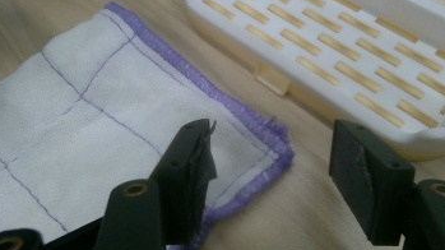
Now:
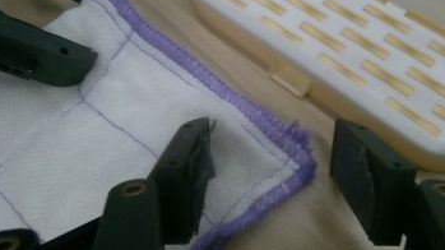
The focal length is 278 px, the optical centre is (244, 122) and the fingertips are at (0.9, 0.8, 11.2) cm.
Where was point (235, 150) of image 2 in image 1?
[222, 142]
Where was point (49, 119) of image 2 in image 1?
[58, 115]
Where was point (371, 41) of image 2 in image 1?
[344, 45]
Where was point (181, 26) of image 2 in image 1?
[177, 33]
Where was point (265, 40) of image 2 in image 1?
[250, 46]
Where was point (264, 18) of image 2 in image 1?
[250, 27]
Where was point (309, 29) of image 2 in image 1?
[289, 36]
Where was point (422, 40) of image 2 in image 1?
[390, 43]
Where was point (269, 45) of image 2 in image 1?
[253, 50]
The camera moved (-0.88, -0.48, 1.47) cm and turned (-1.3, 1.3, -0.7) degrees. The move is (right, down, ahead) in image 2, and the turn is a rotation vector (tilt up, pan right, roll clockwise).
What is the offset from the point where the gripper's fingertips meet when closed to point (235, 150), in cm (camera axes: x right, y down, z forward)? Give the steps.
Same point in image 1: (222, 142)
Lens distortion: small
With the camera's turn undone = (222, 142) rotated by (1.3, -1.3, 0.7) degrees = (215, 135)
Disparity in x = 215 − 235 = -20 px
Pixels from centre = 215 − 244 = -29 px
Depth = (focal length × move right − pixels from centre × move ahead) ÷ disparity = (278 × (-0.88) − (-29) × 1.47) ÷ (-20) = (-244.64 − (-42.63)) ÷ (-20) = -202.01 ÷ (-20) = 10.1 cm
Right of the camera = (x − centre x) × depth ÷ focal length = (235 − 244) × 10.1 ÷ 278 = -0.3 cm
Down from the camera = (y − centre y) × depth ÷ focal length = (150 − 122) × 10.1 ÷ 278 = 1.0 cm
Offset = (right, down, depth) − fingertips = (-0.3, 1.0, 10.1) − (0.9, 0.8, 11.2) = (-1.2, 0.2, -1.1) cm
Would the fingertips close on that exact spot? yes
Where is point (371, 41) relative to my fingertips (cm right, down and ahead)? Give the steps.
Same point in image 1: (344, 45)
Lens distortion: small
With the camera's turn undone = (344, 45) rotated by (1.3, -1.3, 0.7) degrees = (339, 40)
Disparity in x = 339 − 371 = -32 px
Pixels from centre = 339 − 244 = 95 px
Depth = (focal length × move right − pixels from centre × move ahead) ÷ disparity = (278 × (-0.88) − 95 × 1.47) ÷ (-32) = (-244.64 − 139.65) ÷ (-32) = -384.29 ÷ (-32) = 12.0 cm
Right of the camera = (x − centre x) × depth ÷ focal length = (371 − 244) × 12.0 ÷ 278 = 5.5 cm
Down from the camera = (y − centre y) × depth ÷ focal length = (41 − 122) × 12.0 ÷ 278 = -3.5 cm
Offset = (right, down, depth) − fingertips = (5.5, -3.5, 12.0) − (0.9, 0.8, 11.2) = (4.6, -4.3, 0.8) cm
Would the fingertips close on that exact spot? no
